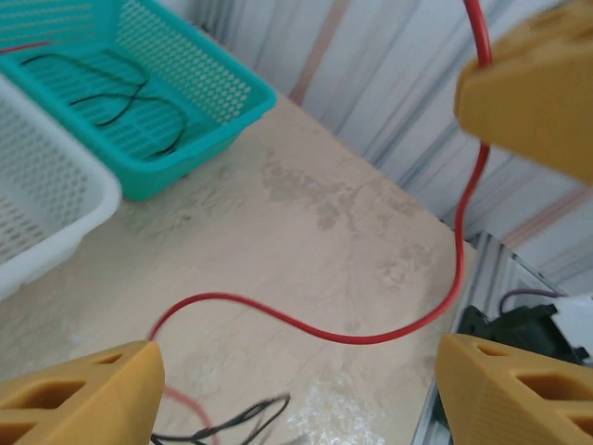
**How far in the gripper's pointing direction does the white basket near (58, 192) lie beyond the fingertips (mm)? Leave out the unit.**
264

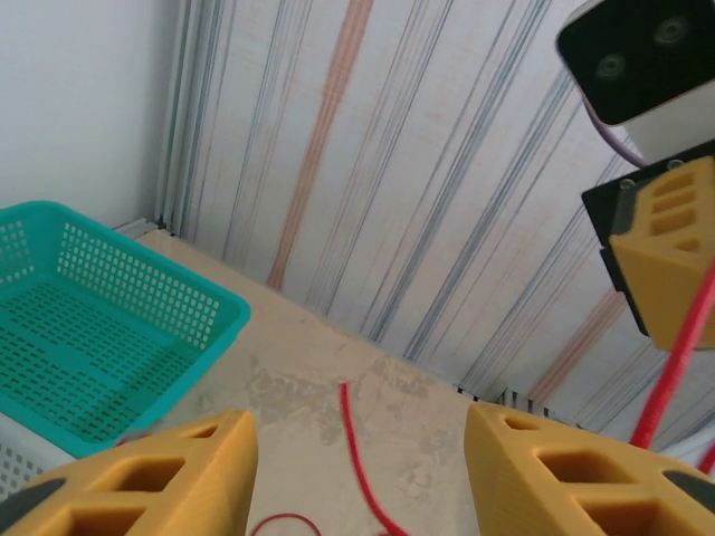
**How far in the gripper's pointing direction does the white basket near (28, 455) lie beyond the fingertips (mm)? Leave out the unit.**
171

